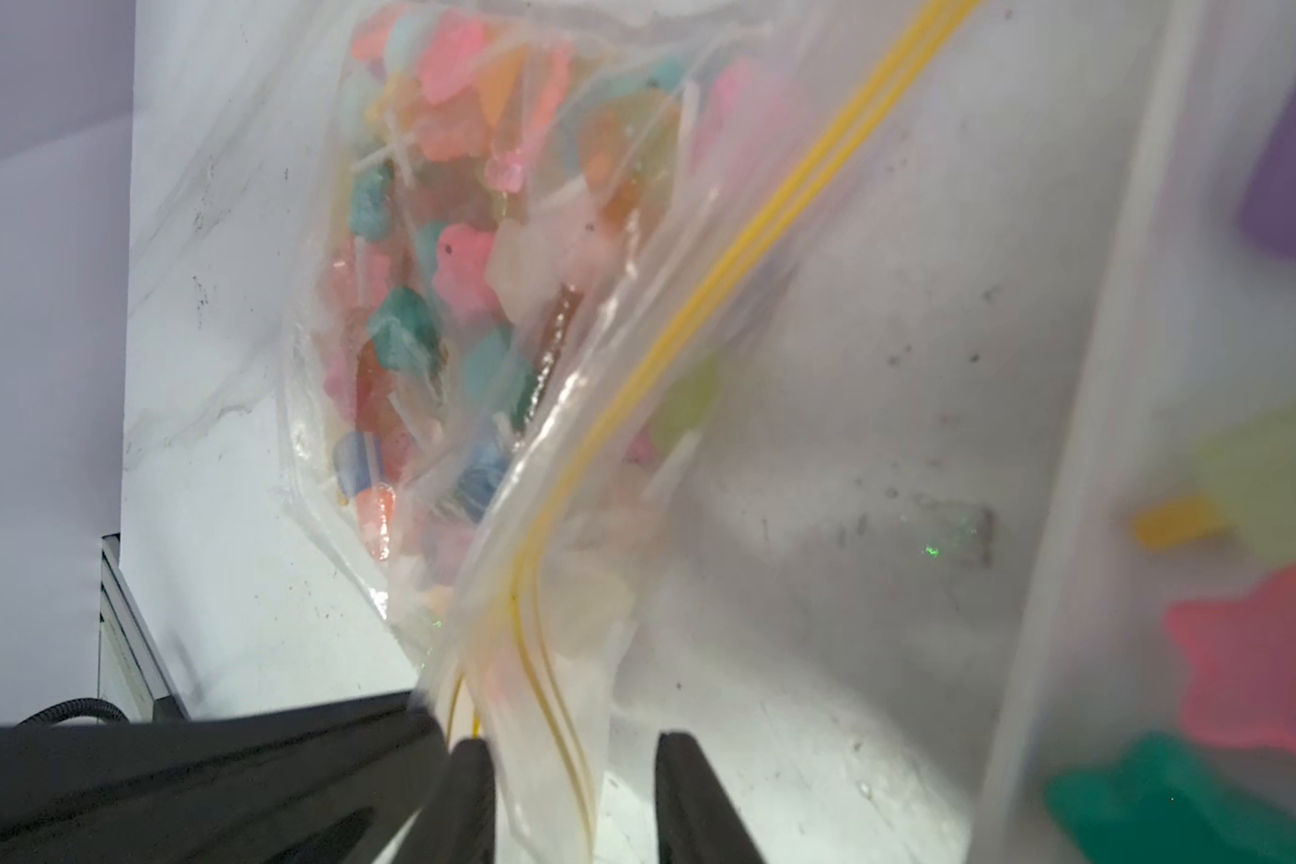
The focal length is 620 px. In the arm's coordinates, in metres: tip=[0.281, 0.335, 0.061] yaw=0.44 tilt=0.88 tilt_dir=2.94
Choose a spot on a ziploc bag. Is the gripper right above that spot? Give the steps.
Ziploc bag: at (580, 170)
Where the gripper would land: (721, 685)
Offset right in the image ~ -0.022 m
Offset up in the image ~ 0.100 m
Image right, in the arm's axes = (cos(yaw), sin(yaw)) = (cos(0.44), sin(0.44)) = (0.905, 0.426)
Image up, in the arm's axes = (-sin(yaw), cos(yaw)) = (-0.426, 0.905)
Move = offset right * image right + offset up * image up = -0.022 * (0.905, 0.426) + 0.100 * (-0.426, 0.905) = (-0.063, 0.081) m
Target = tip + move = (0.281, 0.335) + (-0.063, 0.081) = (0.218, 0.416) m
Distance to move = sqrt((-0.063)**2 + 0.081**2) = 0.103 m
Lined up (within 0.02 m)? 0.103 >= 0.02, so no
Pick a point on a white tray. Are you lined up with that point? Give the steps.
White tray: at (1224, 328)
Where the gripper would land: (721, 685)
Offset right in the image ~ 0.071 m
Offset up in the image ~ 0.060 m
Image right, in the arm's axes = (cos(yaw), sin(yaw)) = (cos(0.44), sin(0.44)) = (0.905, 0.426)
Image up, in the arm's axes = (-sin(yaw), cos(yaw)) = (-0.426, 0.905)
Move = offset right * image right + offset up * image up = 0.071 * (0.905, 0.426) + 0.060 * (-0.426, 0.905) = (0.039, 0.085) m
Target = tip + move = (0.281, 0.335) + (0.039, 0.085) = (0.320, 0.420) m
Distance to move = sqrt(0.039**2 + 0.085**2) = 0.094 m
Lined up (within 0.02 m)? 0.094 >= 0.02, so no
